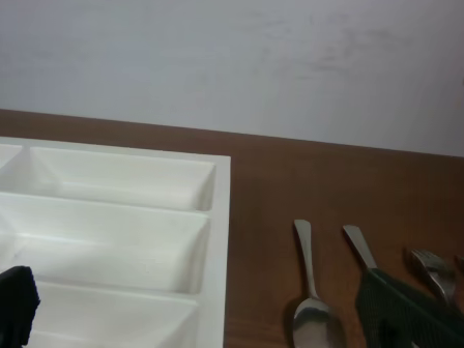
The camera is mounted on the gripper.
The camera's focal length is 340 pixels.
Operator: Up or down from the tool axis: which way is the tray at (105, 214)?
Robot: In the end effector's frame, the vertical direction toward the tray at (105, 214) is down.
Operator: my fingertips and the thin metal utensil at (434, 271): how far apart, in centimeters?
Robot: About 33.8 cm from the thin metal utensil at (434, 271).
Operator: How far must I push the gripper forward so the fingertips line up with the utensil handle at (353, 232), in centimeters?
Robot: The utensil handle at (353, 232) is 24.6 cm ahead.
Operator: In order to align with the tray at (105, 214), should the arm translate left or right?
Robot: Left, that's it.
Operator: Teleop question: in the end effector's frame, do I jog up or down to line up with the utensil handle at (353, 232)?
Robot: In the tool frame, pointing straight at the utensil handle at (353, 232) requires the gripper to move down.
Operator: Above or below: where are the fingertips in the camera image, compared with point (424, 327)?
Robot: In the camera image, the fingertips are above point (424, 327).
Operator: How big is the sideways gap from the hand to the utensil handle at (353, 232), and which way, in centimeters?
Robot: Best guess: 18.4 cm right.
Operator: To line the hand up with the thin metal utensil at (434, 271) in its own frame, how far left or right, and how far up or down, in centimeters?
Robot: To line the gripper up with the thin metal utensil at (434, 271) in its own frame, it should move 23.5 cm right and 16.3 cm down.
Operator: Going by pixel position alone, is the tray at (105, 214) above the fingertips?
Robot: Yes.
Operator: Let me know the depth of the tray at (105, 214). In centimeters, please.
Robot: Close to 33.7 cm.
